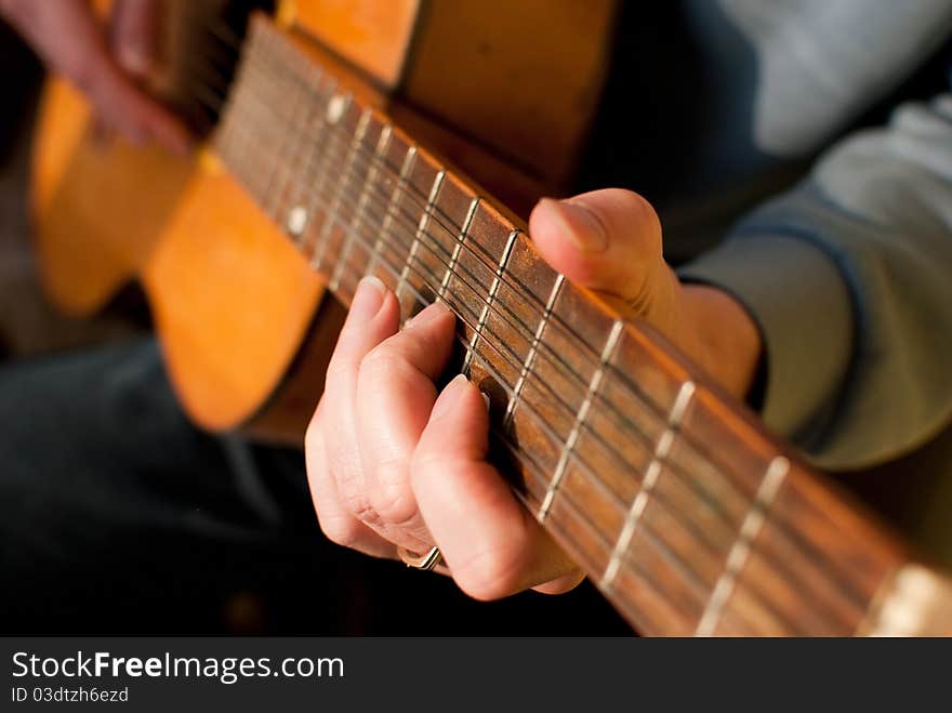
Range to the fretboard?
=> Measured from the camera, the fretboard is 21.9 in away.
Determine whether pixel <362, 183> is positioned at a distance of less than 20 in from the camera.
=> no
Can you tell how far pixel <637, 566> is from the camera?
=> Relative to the camera, pixel <637, 566> sits at a depth of 20.6 in.
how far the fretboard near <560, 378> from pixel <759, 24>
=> Measured point to point, the fretboard near <560, 378> and pixel <759, 24> are 14.0 in apart.
